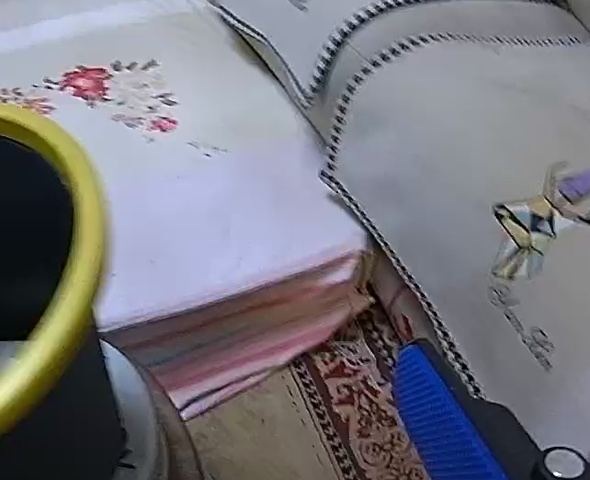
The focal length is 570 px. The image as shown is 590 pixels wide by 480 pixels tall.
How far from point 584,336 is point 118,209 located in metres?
0.689

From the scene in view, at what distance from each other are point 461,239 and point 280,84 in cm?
63.2

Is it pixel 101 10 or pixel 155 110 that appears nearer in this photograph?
pixel 155 110

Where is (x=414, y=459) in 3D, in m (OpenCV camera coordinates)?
(0.197, 0.339, 0.824)

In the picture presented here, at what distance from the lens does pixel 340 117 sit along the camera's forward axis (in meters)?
0.801

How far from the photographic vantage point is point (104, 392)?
0.332m

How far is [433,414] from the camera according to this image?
10.2cm

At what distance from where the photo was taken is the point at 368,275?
35.83 inches

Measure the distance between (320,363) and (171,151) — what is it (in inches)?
17.57

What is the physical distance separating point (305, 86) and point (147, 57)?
0.479 metres

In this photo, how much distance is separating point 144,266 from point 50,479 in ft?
1.655

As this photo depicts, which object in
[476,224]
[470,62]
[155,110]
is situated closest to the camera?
[476,224]

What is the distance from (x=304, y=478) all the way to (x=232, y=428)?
137 mm

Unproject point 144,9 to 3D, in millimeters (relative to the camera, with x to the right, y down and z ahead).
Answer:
(-377, -599, 1341)

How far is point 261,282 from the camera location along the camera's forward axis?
31.31 inches

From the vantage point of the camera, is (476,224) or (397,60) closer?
(476,224)

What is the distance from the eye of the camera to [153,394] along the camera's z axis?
466 millimetres

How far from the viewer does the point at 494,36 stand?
2.629 ft

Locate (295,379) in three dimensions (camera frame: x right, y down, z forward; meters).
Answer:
(0.005, 0.225, 0.898)

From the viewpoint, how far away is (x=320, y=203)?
2.945 feet

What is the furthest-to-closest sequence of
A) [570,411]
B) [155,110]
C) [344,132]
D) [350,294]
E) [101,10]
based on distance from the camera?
[101,10], [155,110], [350,294], [344,132], [570,411]

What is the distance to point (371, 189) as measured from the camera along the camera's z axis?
77.3 cm
